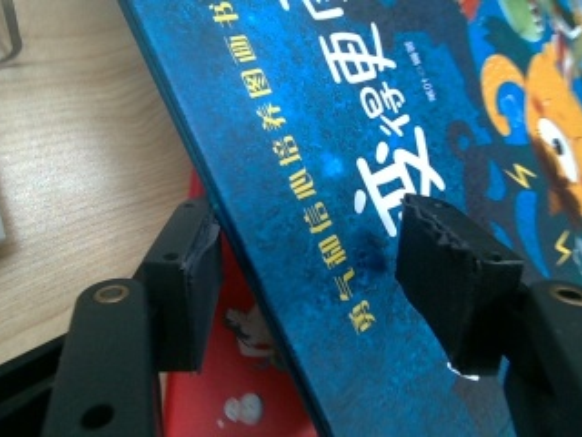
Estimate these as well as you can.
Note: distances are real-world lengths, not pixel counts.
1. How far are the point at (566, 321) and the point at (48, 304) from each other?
approximately 13.4 centimeters
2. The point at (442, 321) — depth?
approximately 8.4 centimeters
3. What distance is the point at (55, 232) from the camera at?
approximately 12.5 centimeters
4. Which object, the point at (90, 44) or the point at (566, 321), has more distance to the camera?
the point at (90, 44)
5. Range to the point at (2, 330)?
approximately 11.5 centimeters
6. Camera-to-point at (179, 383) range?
approximately 12.6 centimeters
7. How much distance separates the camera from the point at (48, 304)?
approximately 12.1 centimeters
